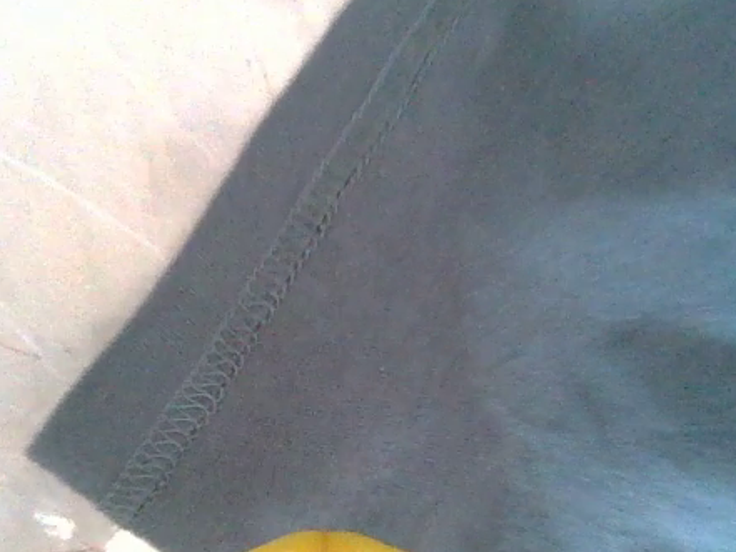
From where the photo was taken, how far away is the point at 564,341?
118mm

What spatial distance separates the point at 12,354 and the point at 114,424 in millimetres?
20

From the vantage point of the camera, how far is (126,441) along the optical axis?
4.20 inches

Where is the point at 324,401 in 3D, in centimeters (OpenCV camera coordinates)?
(-0.8, 2.2, 11.2)

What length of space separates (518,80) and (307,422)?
0.07 meters

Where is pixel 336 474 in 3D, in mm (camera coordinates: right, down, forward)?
(-6, 35, 113)

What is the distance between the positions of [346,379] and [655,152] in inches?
2.62

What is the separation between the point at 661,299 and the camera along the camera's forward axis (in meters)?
0.12

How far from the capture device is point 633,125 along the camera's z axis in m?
0.12

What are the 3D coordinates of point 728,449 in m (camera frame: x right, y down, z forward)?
(0.063, 0.030, 0.117)

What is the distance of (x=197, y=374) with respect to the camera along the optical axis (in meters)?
0.11

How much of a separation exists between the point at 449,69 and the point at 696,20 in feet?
0.14

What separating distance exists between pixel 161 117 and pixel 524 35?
61mm

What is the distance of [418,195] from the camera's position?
113mm

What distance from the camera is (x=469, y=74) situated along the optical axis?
0.369 feet

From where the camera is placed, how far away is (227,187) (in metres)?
0.11

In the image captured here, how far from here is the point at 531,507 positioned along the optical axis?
0.382 ft

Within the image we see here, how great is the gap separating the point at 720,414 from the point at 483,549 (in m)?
0.05
